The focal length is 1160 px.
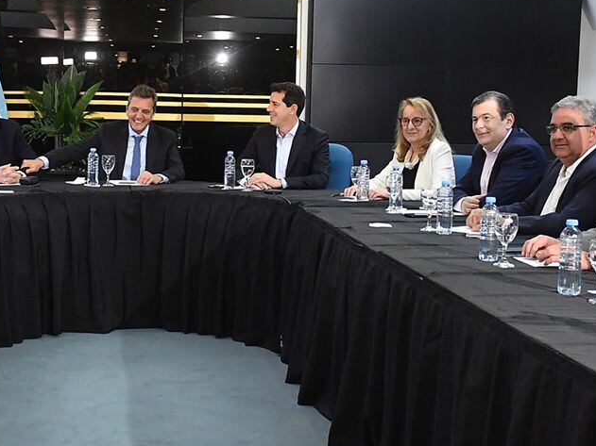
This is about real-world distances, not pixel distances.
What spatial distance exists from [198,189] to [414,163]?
3.99 ft

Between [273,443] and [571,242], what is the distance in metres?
1.48

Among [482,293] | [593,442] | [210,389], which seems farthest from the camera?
[210,389]

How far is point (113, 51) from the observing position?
971 centimetres

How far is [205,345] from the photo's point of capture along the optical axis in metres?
5.98

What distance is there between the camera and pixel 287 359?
18.2ft

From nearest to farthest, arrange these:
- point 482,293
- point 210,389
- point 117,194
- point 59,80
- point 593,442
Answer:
point 593,442
point 482,293
point 210,389
point 117,194
point 59,80

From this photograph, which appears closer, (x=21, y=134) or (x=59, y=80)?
(x=21, y=134)

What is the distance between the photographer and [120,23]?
970 cm

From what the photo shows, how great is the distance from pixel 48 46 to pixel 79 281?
4.05 meters

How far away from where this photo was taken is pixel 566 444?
2566 mm

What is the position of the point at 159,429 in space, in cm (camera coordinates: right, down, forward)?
(-54, 80, 444)

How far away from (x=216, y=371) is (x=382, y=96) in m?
4.69

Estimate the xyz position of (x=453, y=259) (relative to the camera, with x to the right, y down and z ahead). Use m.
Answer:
(0.53, 0.13, 4.15)

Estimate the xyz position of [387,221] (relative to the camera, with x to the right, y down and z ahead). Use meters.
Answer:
(0.39, -0.01, 5.29)

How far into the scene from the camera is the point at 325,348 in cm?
486

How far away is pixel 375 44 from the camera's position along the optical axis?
963 centimetres

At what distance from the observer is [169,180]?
22.4 ft

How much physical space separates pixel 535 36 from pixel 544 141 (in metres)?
0.88

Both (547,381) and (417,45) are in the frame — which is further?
(417,45)

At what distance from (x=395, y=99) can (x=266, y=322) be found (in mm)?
4091

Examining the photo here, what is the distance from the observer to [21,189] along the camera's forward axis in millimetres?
6124

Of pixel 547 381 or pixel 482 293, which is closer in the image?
pixel 547 381
